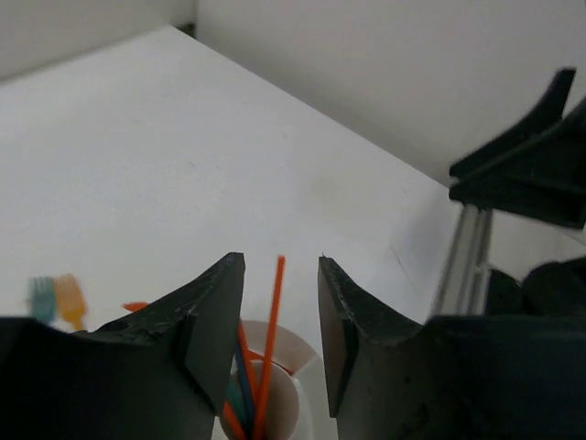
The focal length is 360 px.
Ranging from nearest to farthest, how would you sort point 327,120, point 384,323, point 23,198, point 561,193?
1. point 384,323
2. point 561,193
3. point 23,198
4. point 327,120

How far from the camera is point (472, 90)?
605 mm

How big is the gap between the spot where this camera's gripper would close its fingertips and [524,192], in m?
0.183

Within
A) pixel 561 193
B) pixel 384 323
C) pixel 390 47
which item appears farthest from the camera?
pixel 390 47

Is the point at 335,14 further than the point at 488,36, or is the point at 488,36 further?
the point at 335,14

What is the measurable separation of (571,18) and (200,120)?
55.8 centimetres

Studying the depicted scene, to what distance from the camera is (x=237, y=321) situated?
0.459 feet

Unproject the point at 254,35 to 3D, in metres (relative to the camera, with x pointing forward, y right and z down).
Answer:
(0.743, -0.081, -0.390)

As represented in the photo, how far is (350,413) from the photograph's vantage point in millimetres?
70

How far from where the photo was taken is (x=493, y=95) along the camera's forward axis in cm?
59.3

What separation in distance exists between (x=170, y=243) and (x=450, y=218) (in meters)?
0.461

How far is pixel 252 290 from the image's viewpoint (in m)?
0.433

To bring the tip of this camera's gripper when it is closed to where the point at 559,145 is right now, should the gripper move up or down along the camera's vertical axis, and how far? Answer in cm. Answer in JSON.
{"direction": "up", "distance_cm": 6.4}

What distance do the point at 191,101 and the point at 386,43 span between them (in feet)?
1.163

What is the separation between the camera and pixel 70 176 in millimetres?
457

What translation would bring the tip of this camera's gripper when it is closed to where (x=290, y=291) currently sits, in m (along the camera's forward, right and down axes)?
(0.298, 0.003, 0.068)

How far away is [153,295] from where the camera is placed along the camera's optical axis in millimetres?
395

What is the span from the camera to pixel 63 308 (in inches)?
14.09

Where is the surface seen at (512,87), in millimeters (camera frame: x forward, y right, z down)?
(574, 354, -219)

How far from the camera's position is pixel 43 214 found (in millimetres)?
415

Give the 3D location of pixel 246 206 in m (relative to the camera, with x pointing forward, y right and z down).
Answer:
(0.509, -0.065, -0.023)

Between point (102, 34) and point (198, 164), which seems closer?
point (198, 164)

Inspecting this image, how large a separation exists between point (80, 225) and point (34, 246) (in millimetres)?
50

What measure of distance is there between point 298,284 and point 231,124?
0.309m

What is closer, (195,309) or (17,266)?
(195,309)

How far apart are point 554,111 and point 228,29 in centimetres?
67.1

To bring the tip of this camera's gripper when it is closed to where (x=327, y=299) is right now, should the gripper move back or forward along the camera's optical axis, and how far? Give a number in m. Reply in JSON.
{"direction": "back", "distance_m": 0.046}
